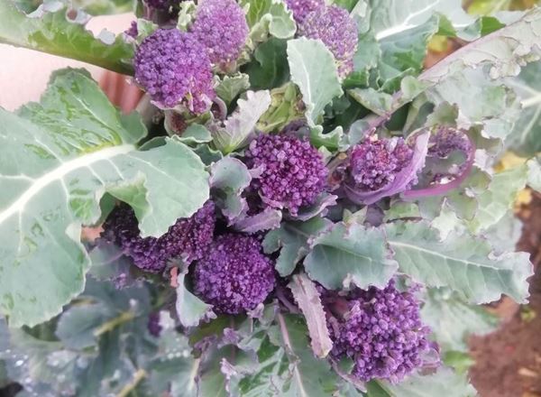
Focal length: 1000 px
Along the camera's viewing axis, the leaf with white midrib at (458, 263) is 21 inches out.
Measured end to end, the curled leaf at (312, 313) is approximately 2 inches.
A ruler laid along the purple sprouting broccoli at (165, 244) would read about 2 inches.
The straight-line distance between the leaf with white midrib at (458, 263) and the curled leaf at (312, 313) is 3 inches.
